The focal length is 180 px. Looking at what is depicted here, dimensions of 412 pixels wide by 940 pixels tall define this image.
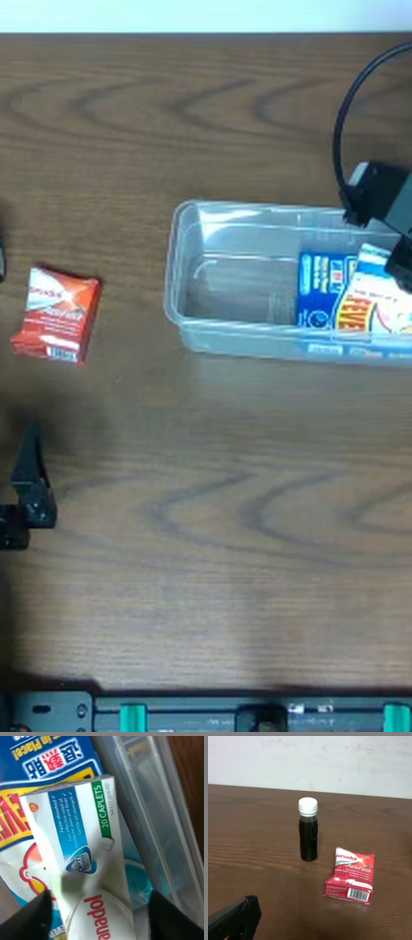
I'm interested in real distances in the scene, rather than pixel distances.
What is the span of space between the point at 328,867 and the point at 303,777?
12.81 inches

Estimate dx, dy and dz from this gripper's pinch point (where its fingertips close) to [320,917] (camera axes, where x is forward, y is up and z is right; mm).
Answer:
(163, -77, -1)

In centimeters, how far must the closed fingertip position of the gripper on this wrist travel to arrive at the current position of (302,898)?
19.7

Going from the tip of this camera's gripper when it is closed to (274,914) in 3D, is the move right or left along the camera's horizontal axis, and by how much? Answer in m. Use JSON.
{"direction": "left", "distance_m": 0.063}

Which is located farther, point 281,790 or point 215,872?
point 281,790

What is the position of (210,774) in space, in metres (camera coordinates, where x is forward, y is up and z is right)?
(0.582, 0.182, -0.280)

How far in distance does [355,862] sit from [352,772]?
33.5 cm

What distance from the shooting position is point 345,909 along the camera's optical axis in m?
0.264

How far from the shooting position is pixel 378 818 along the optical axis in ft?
1.524

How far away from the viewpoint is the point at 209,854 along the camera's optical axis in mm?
359

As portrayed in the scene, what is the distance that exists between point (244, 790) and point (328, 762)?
0.852 ft

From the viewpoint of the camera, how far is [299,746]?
0.506m

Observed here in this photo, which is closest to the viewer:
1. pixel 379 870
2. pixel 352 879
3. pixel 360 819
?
pixel 352 879

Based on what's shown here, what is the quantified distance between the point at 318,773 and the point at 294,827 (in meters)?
0.209

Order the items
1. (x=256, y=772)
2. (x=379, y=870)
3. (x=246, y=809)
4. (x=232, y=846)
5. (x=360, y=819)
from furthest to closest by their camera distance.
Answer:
(x=256, y=772), (x=246, y=809), (x=360, y=819), (x=232, y=846), (x=379, y=870)

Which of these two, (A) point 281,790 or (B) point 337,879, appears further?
(A) point 281,790

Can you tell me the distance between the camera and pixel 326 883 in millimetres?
270

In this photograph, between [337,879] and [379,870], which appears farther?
[379,870]

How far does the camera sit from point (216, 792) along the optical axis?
0.561m

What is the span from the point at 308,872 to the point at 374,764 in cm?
37.7

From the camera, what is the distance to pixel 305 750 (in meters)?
0.510

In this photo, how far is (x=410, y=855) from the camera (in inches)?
13.80

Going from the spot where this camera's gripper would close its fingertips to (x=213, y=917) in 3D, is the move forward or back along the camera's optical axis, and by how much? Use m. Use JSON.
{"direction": "back", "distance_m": 0.018}

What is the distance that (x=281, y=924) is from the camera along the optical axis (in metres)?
0.251

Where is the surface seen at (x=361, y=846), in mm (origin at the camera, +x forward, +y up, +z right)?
(376, -17, 109)

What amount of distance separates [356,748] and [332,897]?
0.406 metres

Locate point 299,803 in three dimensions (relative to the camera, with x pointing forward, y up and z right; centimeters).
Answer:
(29.6, 5.4, -1.5)
